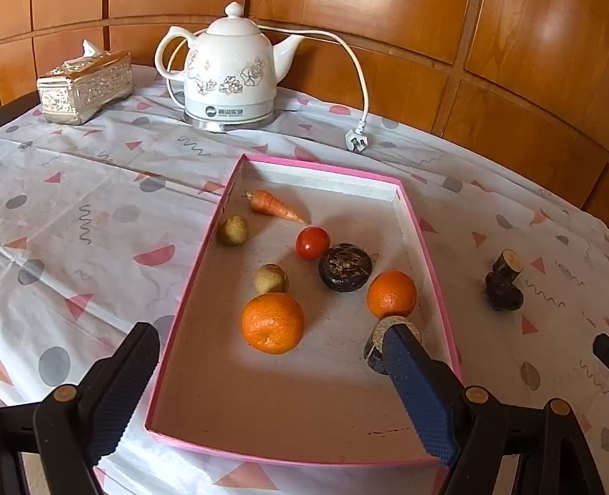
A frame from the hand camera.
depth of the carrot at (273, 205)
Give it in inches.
Depth: 12.1 inches.
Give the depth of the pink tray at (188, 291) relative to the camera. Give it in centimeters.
Depth: 20.6 centimeters.
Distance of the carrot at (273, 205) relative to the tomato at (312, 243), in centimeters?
The distance is about 6.6 centimeters.
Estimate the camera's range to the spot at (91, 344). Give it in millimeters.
It's 184 millimeters away.
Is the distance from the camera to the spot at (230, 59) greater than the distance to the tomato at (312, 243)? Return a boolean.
True
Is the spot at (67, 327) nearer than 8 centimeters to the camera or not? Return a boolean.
False
